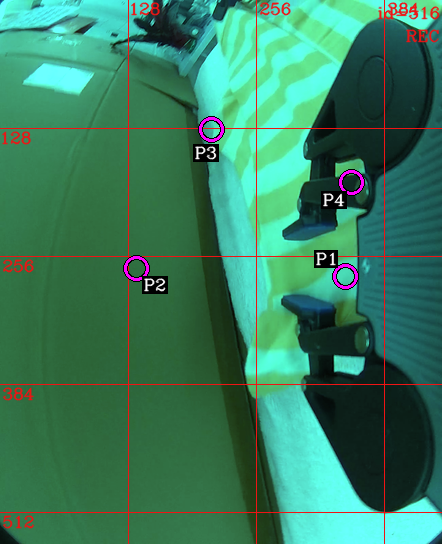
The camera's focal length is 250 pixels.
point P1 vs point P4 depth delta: 6.2 centimeters
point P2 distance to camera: 19.1 centimeters
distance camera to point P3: 31.4 centimeters
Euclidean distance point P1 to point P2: 15.0 centimeters
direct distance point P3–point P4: 30.2 centimeters
